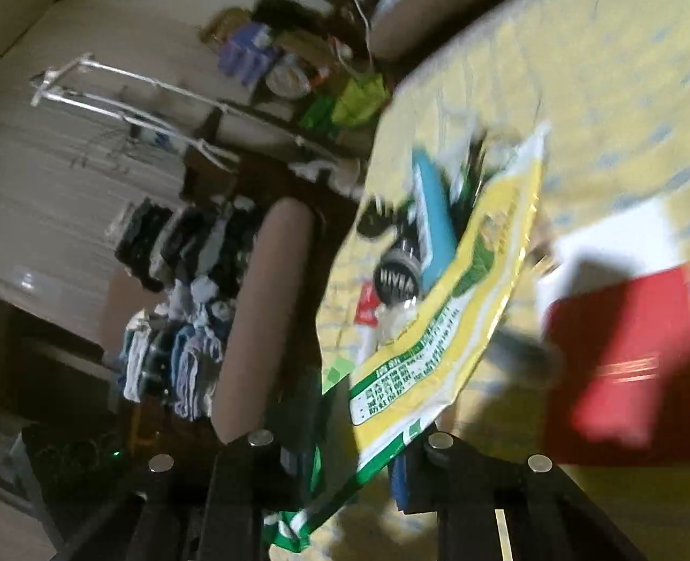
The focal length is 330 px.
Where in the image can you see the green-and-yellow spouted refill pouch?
(442,320)

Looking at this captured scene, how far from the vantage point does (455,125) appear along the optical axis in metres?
0.317

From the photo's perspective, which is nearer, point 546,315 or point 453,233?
point 546,315

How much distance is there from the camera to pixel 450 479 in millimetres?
62

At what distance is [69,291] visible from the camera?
109.4cm

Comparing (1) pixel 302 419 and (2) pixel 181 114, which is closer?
(1) pixel 302 419

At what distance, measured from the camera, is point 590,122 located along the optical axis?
0.168 meters

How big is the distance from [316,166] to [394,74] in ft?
1.571

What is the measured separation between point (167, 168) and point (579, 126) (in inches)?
60.83

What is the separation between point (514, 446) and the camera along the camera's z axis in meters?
0.161

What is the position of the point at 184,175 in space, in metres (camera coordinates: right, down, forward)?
(-0.666, -0.442, 1.214)

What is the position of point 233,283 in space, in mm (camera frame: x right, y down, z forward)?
(-335, 8, 951)

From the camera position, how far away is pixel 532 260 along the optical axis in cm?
19.4

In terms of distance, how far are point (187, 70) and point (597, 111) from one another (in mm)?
1954

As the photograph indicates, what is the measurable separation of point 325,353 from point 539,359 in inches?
10.71

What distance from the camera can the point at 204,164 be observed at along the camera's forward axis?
1096mm

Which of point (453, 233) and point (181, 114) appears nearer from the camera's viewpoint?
point (453, 233)

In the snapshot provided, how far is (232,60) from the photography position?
4.763 ft
